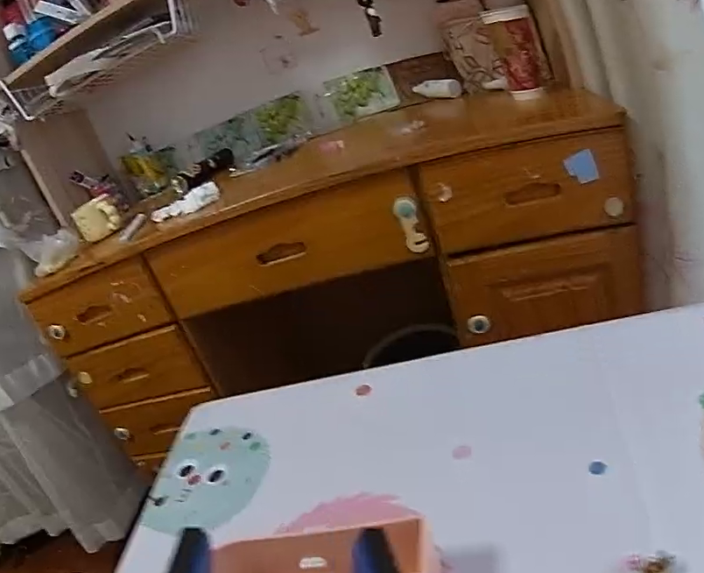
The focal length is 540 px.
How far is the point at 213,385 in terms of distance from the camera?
3.422 ft

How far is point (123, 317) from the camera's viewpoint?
98.6 cm

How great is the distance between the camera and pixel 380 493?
0.322 meters

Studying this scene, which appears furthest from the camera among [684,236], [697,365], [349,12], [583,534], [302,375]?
[302,375]

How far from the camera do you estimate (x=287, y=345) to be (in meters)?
1.304

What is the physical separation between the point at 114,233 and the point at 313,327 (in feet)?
1.675

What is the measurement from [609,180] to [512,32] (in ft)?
1.031

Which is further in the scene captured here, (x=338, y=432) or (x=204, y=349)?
(x=204, y=349)

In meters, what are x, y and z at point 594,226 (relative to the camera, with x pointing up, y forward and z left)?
(0.110, 0.792, -0.384)

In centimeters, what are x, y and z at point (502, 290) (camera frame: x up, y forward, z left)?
(0.0, 86.6, -24.8)

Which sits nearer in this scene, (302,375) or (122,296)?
(122,296)

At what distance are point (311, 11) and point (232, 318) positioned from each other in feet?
2.504

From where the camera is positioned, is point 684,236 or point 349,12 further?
point 349,12

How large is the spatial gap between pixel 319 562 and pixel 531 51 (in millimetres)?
910

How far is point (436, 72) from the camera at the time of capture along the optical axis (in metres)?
1.198

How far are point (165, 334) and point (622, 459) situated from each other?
2.905ft

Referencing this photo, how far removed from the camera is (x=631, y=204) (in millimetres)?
763

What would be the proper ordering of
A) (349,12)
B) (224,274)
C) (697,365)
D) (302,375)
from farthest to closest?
1. (302,375)
2. (349,12)
3. (224,274)
4. (697,365)

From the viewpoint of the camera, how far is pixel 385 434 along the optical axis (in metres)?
0.370

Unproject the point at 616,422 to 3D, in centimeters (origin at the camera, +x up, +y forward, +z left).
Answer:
(-7.8, 30.9, -17.3)

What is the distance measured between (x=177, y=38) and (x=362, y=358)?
88.3cm

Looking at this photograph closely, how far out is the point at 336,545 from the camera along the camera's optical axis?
252 millimetres

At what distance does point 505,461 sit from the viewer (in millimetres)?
314
